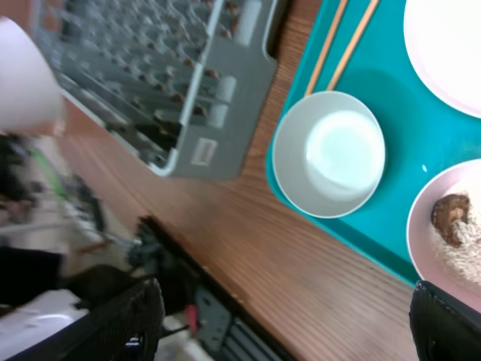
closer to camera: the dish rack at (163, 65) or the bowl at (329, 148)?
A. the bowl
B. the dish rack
A.

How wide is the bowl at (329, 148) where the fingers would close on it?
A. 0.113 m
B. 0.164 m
A.

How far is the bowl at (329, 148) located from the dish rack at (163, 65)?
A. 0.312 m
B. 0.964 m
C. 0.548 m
A.

